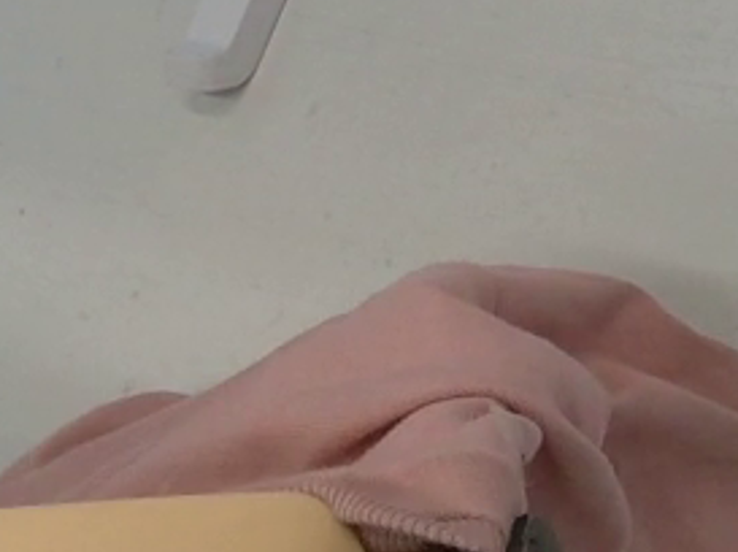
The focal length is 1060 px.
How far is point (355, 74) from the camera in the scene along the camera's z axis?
19.47 inches

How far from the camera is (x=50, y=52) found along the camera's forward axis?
60.3cm

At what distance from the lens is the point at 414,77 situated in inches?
18.79

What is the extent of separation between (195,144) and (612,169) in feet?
0.69

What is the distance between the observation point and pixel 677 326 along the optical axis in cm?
35.1

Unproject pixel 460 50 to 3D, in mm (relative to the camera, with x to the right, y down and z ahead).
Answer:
(41, -96, 470)

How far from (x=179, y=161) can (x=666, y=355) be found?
0.896 feet

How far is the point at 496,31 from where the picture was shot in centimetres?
46.4

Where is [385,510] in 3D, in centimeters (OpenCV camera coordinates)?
(0.2, 3.1, 14.1)

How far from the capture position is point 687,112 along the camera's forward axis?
1.328 ft

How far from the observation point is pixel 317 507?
0.14 metres

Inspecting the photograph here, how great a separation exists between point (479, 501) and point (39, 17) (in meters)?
0.54

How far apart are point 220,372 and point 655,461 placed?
0.727 ft

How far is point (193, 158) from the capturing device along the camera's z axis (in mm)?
527

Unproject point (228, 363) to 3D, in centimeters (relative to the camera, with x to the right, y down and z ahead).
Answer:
(-6.0, 4.0, 47.9)

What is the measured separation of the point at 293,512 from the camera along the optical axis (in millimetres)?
142
